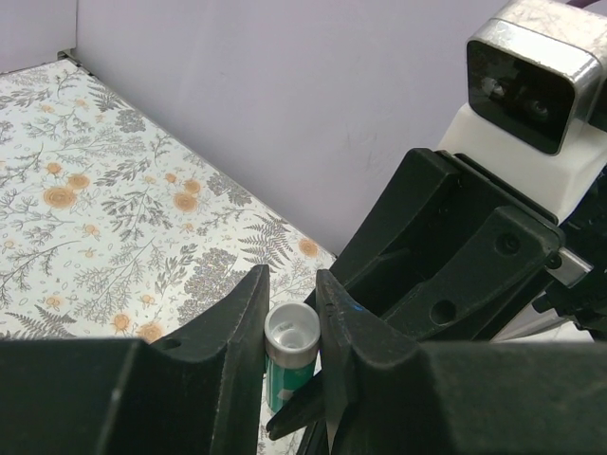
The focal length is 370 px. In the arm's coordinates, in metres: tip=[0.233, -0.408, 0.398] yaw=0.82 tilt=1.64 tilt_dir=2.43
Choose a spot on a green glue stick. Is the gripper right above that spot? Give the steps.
Green glue stick: at (291, 327)
Where the gripper would land: below the image
Gap right in the image ≈ -0.003 m
Gap up in the image ≈ -0.027 m, ignoring height (the point only appears above the landing spot because of the viewpoint)
Image right, in the arm's axes = (cos(yaw), sin(yaw)) = (cos(0.82), sin(0.82)) = (0.682, 0.731)
Image up, in the arm's axes = (-sin(yaw), cos(yaw)) = (-0.731, 0.682)
Move = gap right * image right + gap up * image up = -0.003 * (0.682, 0.731) + (-0.027) * (-0.731, 0.682) = (0.018, -0.021) m
New position = tip + move = (0.233, -0.408) + (0.018, -0.021) = (0.251, -0.429) m
Length of the move = sqrt(0.018^2 + (-0.021)^2) = 0.028 m
Lined up (within 0.02 m)? 0.028 >= 0.02, so no
